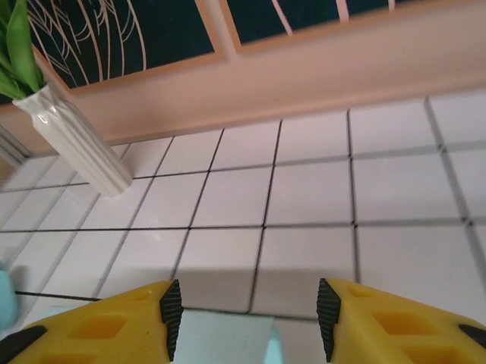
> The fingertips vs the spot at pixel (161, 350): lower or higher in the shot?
The fingertips are higher in the shot.
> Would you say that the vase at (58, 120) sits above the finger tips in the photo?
Yes.
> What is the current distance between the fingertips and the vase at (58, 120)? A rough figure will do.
39 centimeters in a straight line.
